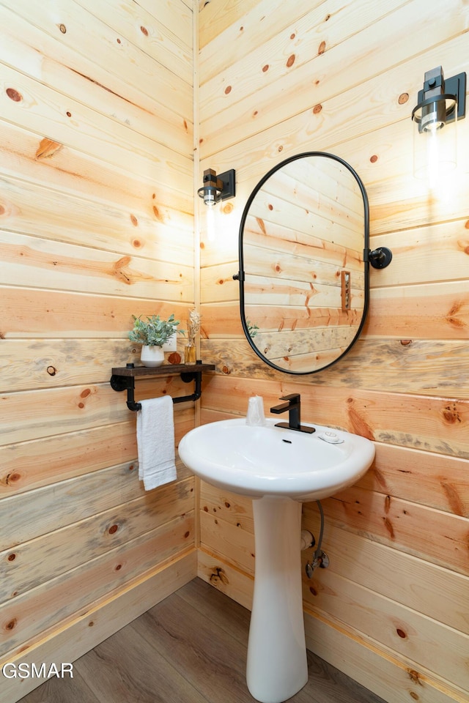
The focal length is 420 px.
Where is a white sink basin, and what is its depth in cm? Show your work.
Location: (275, 458)
Edge pixels: (179, 452), (369, 466)
Apparent size = √((369 - 179)² + (466 - 452)²) = 191 px
True size ≈ 54.5 cm
Distance from the camera = focal length × true size / apparent size = 420 × 54.5 / 191 = 119.8 cm
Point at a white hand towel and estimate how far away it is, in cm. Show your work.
Location: (156, 441)
Edge pixels: (154, 488), (156, 398)
Apparent size = √((156 - 154)² + (488 - 398)²) = 90 px
True size ≈ 31.7 cm
Distance from the camera = focal length × true size / apparent size = 420 × 31.7 / 90 = 147.9 cm
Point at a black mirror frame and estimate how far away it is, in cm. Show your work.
Location: (242, 257)
Edge pixels: (292, 373), (312, 151)
Apparent size = √((312 - 292)² + (373 - 151)²) = 223 px
True size ≈ 81.2 cm
Distance from the camera = focal length × true size / apparent size = 420 × 81.2 / 223 = 152.9 cm
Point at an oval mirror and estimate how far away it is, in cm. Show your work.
Location: (304, 263)
Edge pixels: (295, 371), (313, 151)
Apparent size = √((313 - 295)² + (371 - 151)²) = 221 px
True size ≈ 72.3 cm
Distance from the camera = focal length × true size / apparent size = 420 × 72.3 / 221 = 137.4 cm
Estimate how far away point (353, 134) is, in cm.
124.8
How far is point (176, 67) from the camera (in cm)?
161.3
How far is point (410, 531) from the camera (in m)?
1.169
